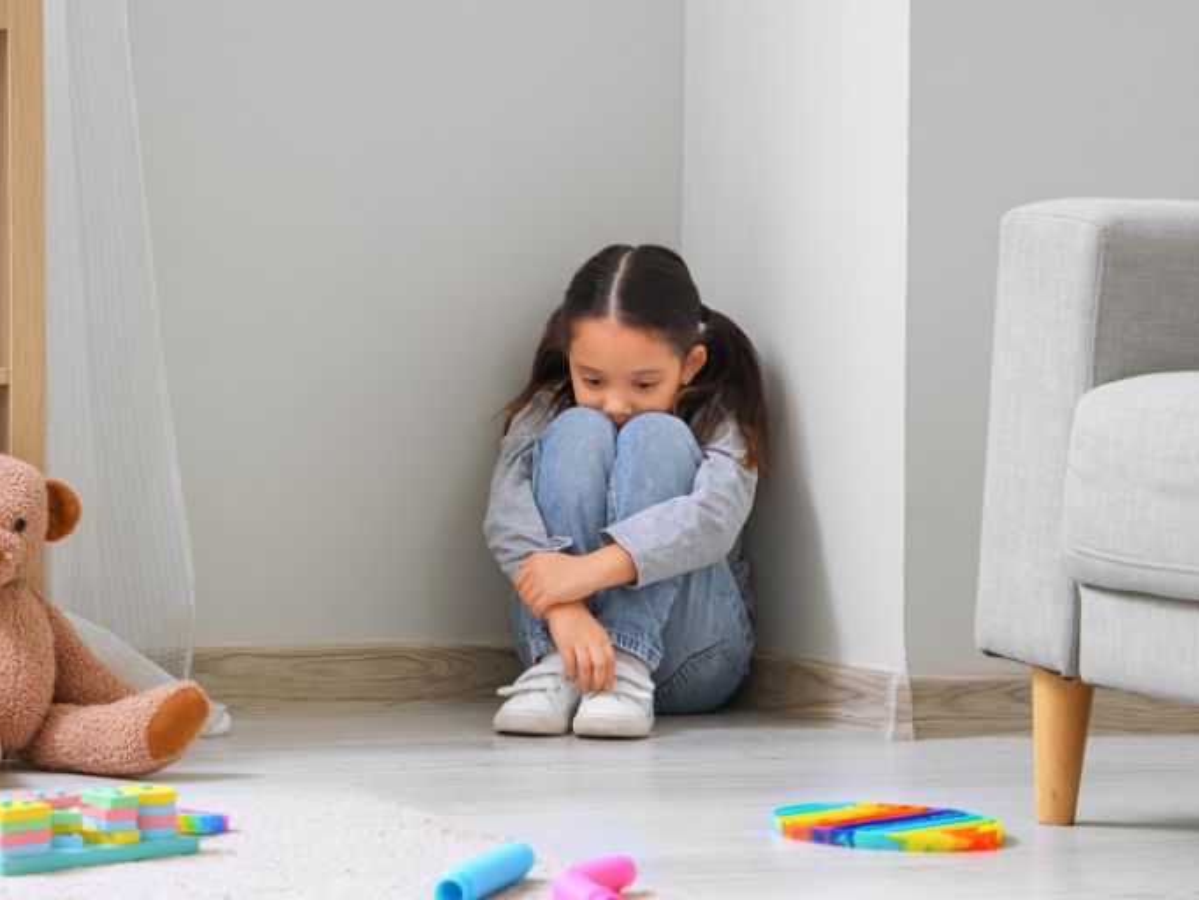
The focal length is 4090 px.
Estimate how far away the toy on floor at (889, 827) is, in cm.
396.9
